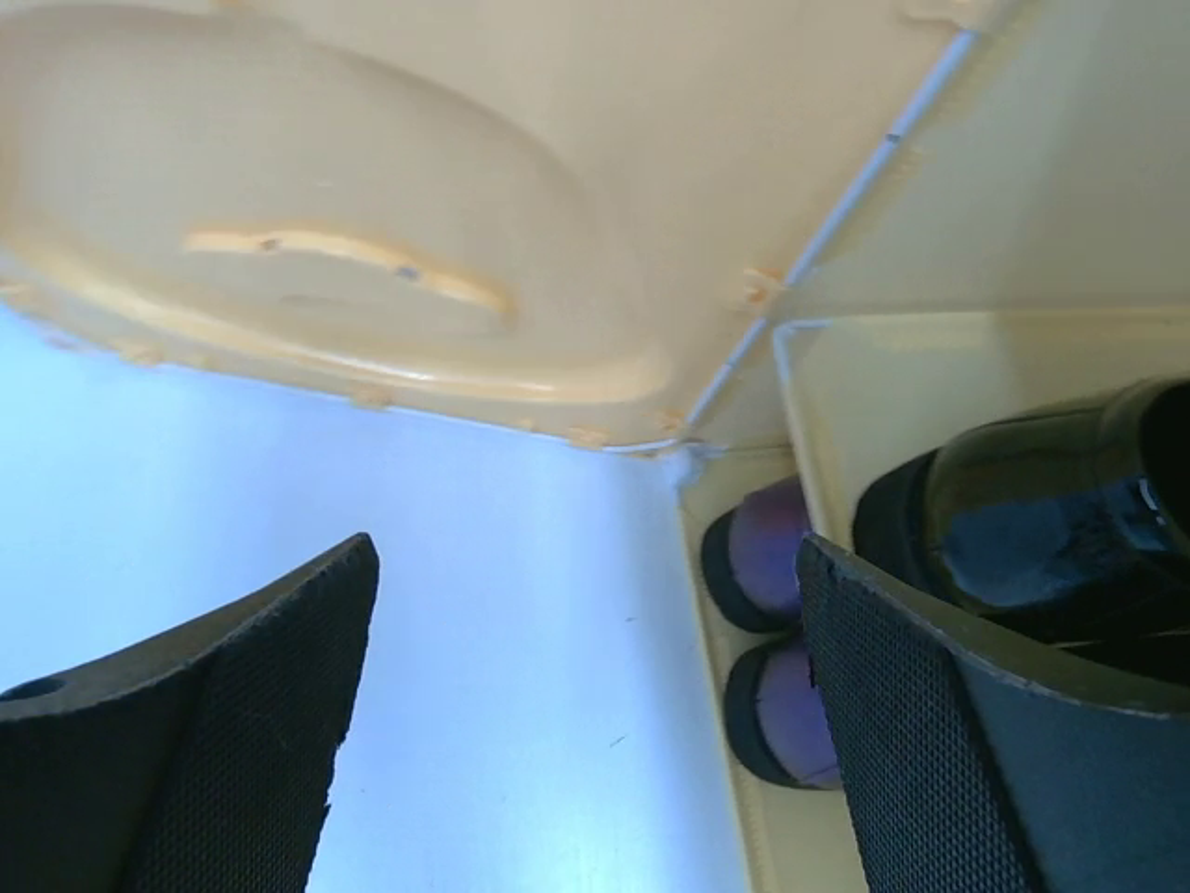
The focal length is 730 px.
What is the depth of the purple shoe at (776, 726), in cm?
33.7
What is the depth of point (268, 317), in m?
0.354
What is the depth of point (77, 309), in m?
0.343
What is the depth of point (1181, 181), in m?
0.236
